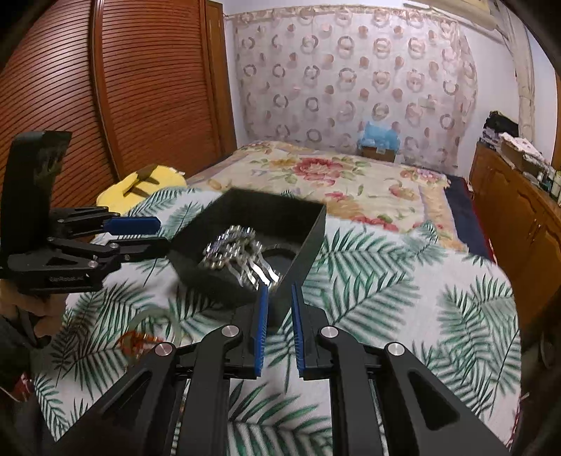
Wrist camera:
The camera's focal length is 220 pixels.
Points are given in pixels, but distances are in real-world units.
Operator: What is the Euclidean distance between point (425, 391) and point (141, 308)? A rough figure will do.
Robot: Roughly 26 centimeters
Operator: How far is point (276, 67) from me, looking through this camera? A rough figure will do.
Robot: Roughly 158 centimeters
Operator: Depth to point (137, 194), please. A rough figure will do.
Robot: Roughly 61 centimeters
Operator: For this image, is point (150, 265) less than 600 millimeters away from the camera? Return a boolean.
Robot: True
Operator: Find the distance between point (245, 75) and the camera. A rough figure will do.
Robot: Roughly 173 centimeters
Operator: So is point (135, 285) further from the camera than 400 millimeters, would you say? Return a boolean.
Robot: False
